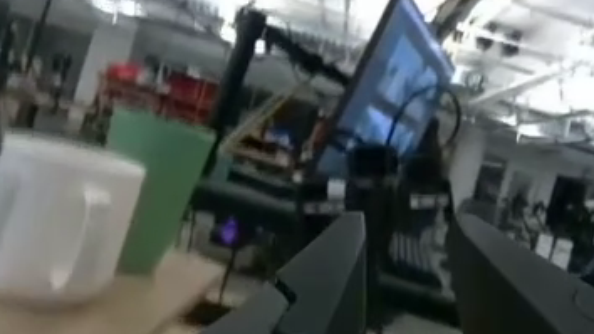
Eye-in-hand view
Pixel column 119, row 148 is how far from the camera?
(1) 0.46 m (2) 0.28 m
1
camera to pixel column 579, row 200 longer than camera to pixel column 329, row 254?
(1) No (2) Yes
2
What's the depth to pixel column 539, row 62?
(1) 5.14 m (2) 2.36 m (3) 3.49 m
1
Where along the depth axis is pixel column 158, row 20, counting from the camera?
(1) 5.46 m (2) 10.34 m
1
